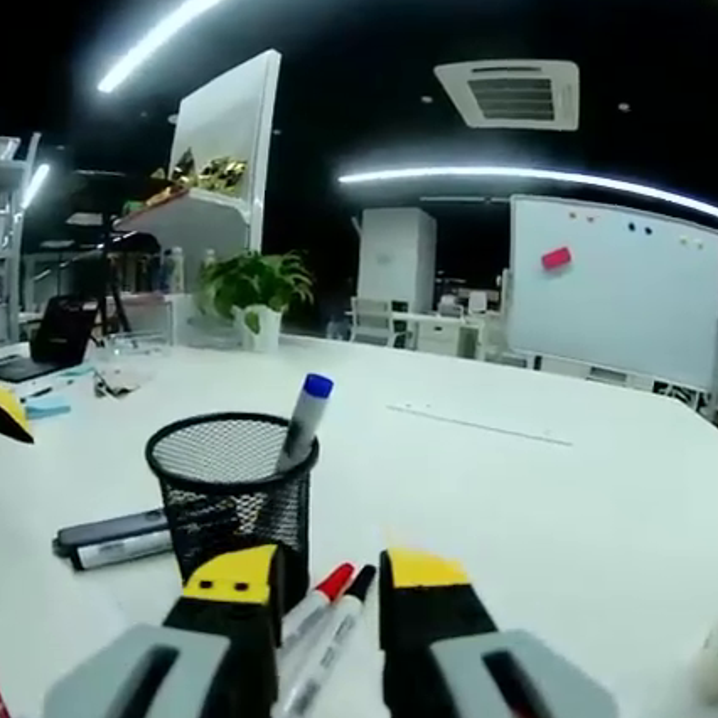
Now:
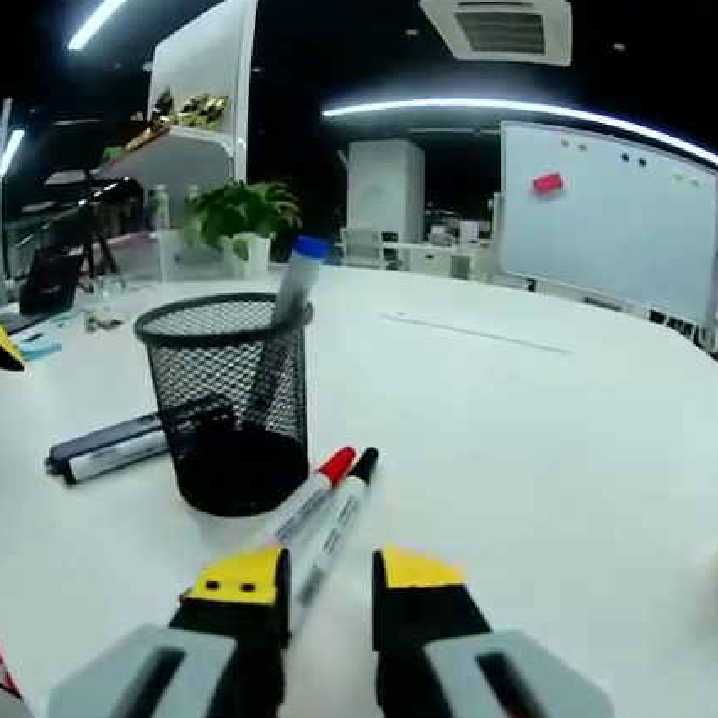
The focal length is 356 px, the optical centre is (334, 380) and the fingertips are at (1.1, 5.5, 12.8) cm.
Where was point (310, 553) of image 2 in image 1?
[308, 666]
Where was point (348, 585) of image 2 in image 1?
[341, 694]
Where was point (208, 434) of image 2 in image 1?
[212, 536]
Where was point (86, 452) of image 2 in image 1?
[95, 543]
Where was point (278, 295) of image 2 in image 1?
[287, 428]
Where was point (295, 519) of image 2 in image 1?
[295, 635]
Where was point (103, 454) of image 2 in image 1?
[111, 547]
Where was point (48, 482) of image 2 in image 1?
[55, 563]
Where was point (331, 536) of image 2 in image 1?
[327, 653]
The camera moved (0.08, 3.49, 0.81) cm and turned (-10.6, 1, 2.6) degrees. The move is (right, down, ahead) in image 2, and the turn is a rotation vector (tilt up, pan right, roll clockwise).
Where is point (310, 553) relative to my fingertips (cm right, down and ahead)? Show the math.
Match in image 1: (308, 666)
Lens distortion: too large to triangulate
Depth by eye ≈ 13.8 cm
Right of the camera ≈ -1.0 cm
Down from the camera ≈ 7.4 cm
From the fingertips = (right, down, depth) − fingertips = (-1.0, 7.4, 13.8) − (1.1, 5.5, 12.8) = (-2.1, 1.9, 1.0) cm
Would closing now pinch that exact spot? no
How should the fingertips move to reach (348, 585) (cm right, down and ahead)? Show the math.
Match in image 1: (341, 694)
Lens distortion: too large to triangulate
Depth by eye ≈ 13.3 cm
Right of the camera ≈ 0.6 cm
Down from the camera ≈ 8.7 cm
From the fingertips = (right, down, depth) − fingertips = (0.6, 8.7, 13.3) − (1.1, 5.5, 12.8) = (-0.5, 3.2, 0.5) cm
Would closing now pinch that exact spot? no
